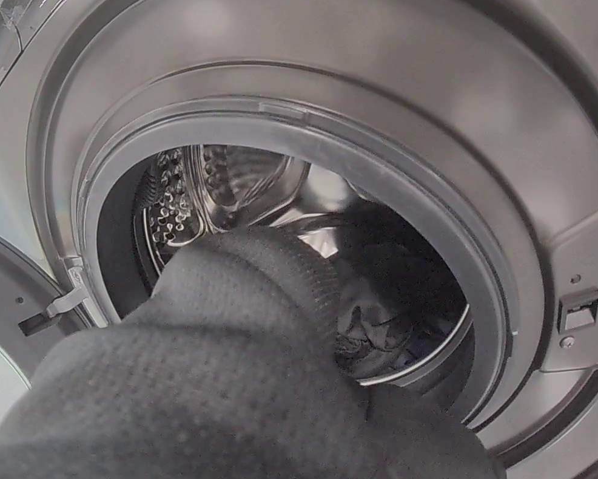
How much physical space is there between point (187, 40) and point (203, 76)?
1.9cm

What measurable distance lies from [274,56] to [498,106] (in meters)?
0.090

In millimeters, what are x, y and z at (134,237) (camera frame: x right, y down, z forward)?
(-156, 3, 280)

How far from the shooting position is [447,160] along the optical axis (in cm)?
11.9

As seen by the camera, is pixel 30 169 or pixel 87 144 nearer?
pixel 87 144

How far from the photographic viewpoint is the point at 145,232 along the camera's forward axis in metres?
0.292

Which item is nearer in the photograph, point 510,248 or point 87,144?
point 510,248

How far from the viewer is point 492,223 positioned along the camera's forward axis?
0.127 m

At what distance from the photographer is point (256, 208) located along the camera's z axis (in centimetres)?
50.5

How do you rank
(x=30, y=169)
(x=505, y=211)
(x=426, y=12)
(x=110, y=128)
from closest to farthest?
(x=426, y=12), (x=505, y=211), (x=110, y=128), (x=30, y=169)

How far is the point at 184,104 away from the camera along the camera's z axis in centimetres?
13.5

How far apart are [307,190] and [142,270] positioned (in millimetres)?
253

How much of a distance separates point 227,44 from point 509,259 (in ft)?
0.510

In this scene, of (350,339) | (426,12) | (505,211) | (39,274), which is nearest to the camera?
(426,12)

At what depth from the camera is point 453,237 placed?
13.1cm

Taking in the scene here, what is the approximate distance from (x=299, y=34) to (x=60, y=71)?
0.158 m

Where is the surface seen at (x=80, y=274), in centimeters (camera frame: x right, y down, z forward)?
(-20.3, 4.5, 26.1)

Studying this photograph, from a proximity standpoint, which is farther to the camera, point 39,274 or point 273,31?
point 39,274

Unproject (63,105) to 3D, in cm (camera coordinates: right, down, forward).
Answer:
(-15.7, -8.3, 15.9)

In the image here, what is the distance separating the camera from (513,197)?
12.0 cm

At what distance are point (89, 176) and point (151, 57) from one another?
0.103 metres

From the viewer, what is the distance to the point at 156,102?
0.462 ft

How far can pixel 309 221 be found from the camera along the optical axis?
1.572ft
